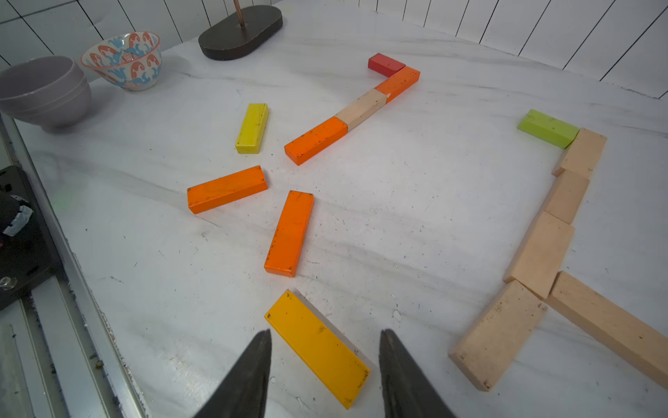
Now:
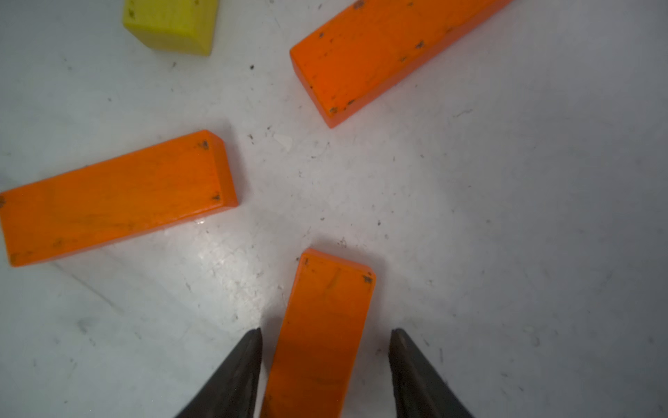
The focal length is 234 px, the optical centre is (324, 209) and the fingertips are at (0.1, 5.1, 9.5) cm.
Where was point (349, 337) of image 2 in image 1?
[305, 210]
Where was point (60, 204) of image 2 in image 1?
[210, 187]
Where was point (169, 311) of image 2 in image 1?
[240, 224]
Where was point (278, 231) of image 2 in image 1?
[281, 194]
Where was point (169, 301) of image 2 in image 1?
[240, 220]
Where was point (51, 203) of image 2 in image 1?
[206, 188]
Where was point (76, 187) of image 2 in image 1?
[216, 183]
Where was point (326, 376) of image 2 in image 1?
[297, 222]
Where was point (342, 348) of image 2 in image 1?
[303, 213]
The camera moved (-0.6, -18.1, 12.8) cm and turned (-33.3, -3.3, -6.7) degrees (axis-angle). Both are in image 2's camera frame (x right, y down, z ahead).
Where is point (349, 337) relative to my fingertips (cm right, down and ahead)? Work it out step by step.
In image 1: (305, 210)
Lens distortion: small
With the camera's turn undone = (305, 210) rotated by (33.3, 3.3, 6.7) degrees = (326, 55)
Parallax in y = 55 - 337 = -282 px
Pixels from centre = 55 - 209 = -154 px
Depth = (focal length × move down - pixels from centre × move ahead) / parallax = (234 × (-18.1) - (-154) × 12.8) / (-282) = (-4235.4 - (-1971.2)) / (-282) = -2264.2 / (-282) = 8.0 cm
Right of the camera ≈ 0.9 cm
Down from the camera ≈ 4.1 cm
Offset = (right, down, depth) - fingertips = (0.9, 4.1, 8.0) - (0.1, 5.1, 9.5) = (0.8, -1.0, -1.5) cm
Between the fingers? maybe
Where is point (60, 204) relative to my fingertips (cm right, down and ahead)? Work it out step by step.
In image 1: (210, 187)
Lens distortion: small
With the camera's turn undone = (210, 187) rotated by (33.3, 3.3, 6.7) degrees = (210, 7)
Parallax in y = 7 - 204 = -197 px
Pixels from centre = 7 - 209 = -202 px
Depth = (focal length × move down - pixels from centre × move ahead) / parallax = (234 × (-18.1) - (-202) × 12.8) / (-197) = (-4235.4 - (-2585.6)) / (-197) = -1649.8 / (-197) = 8.4 cm
Right of the camera = (x - centre x) × depth / focal length = (60 - 324) × 8.4 / 234 = -9.5 cm
Down from the camera = (y - centre y) × depth / focal length = (204 - 209) × 8.4 / 234 = -0.2 cm
Offset = (right, down, depth) - fingertips = (-9.5, -0.2, 8.4) - (0.1, 5.1, 9.5) = (-9.6, -5.3, -1.1) cm
Between the fingers? no
